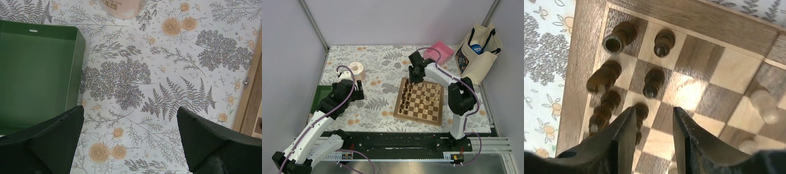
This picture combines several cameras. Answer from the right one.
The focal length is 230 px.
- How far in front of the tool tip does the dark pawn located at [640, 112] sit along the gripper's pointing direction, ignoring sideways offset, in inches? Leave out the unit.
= 1.0
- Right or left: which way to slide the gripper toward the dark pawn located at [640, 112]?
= left
